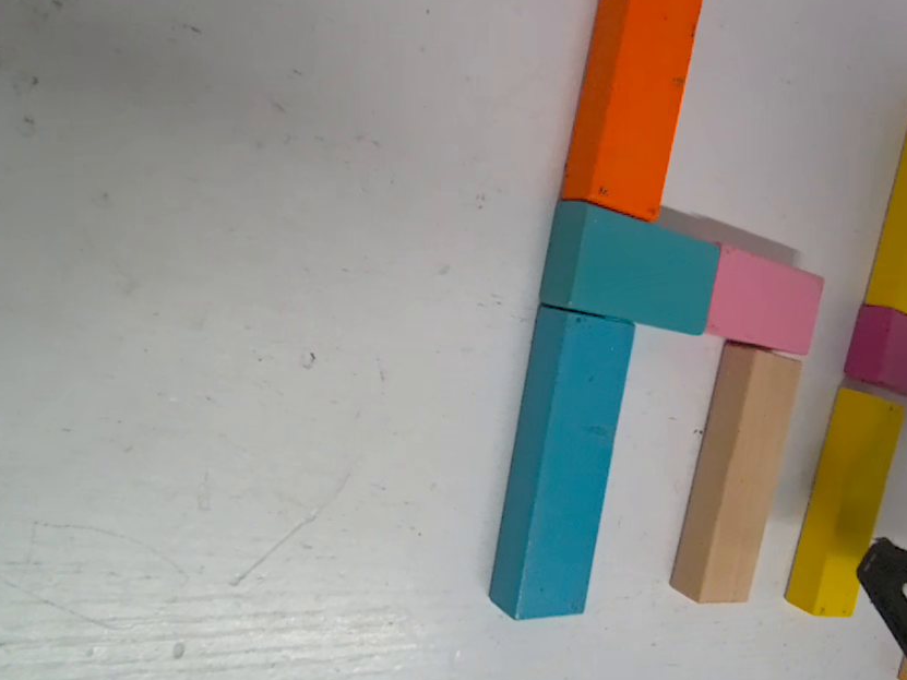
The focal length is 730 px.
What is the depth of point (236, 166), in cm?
17.4
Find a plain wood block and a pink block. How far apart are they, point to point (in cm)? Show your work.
Plain wood block: pixel (760, 378), depth ≈ 26.4 cm
Pink block: pixel (767, 296), depth ≈ 25.9 cm
Offset across the image ≈ 2.7 cm
Depth offset = 26.4 − 25.9 = 0.5 cm
Distance = √(offset across the image² + depth offset²) = √(2.7² + 0.5²) = 2.7 cm
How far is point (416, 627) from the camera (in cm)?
22.0
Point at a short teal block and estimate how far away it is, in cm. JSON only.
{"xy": [629, 269], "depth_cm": 22.4}
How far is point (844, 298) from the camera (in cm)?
30.5
